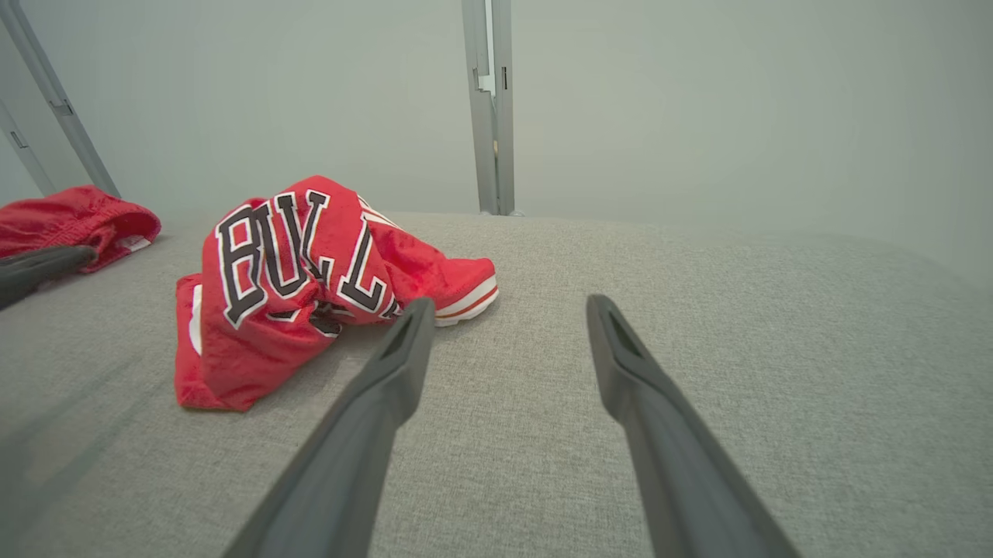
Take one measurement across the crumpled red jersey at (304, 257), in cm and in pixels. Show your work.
True size ≈ 9.8 cm
Endpoints: (278, 192), (337, 337)
Size in pixels = √((337 - 278)² + (337 - 192)²) = 157 px
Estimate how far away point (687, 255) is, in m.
0.36
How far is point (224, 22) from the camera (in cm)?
69.5
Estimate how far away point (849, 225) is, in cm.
66.3
